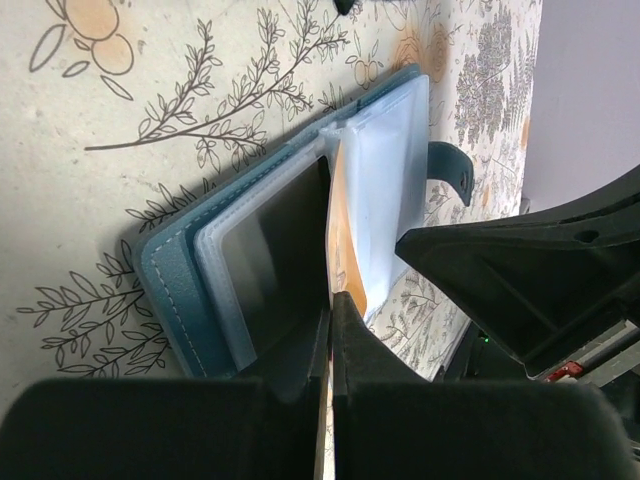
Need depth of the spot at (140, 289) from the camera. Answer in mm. 102
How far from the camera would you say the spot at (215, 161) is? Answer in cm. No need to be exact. 11
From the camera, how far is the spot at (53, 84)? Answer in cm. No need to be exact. 8
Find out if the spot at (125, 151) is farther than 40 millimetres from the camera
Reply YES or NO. YES.
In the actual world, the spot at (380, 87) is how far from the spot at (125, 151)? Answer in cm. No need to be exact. 11
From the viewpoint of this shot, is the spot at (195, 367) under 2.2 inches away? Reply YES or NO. NO.
